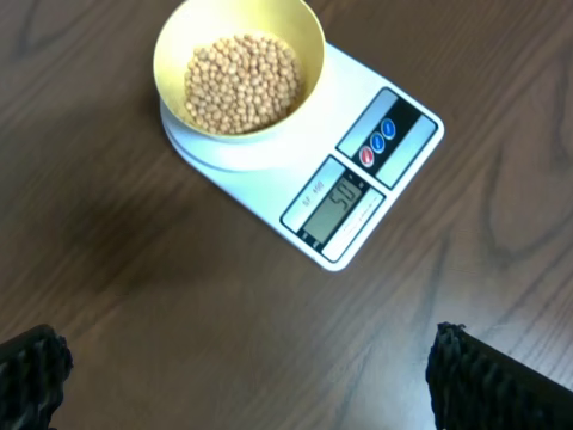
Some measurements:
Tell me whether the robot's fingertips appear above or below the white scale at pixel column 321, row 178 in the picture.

Below.

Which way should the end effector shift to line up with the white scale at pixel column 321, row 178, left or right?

Right.

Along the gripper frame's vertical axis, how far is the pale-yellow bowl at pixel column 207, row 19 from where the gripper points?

3.0 in up.

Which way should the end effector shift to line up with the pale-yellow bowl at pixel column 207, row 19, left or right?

Left.

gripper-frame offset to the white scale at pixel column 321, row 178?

2.2 in right, 1.4 in down, 8.4 in forward.

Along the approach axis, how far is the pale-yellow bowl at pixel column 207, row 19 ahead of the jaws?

10.1 in.

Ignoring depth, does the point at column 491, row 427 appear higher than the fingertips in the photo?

Nope.

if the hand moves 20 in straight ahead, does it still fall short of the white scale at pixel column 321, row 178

Nope.

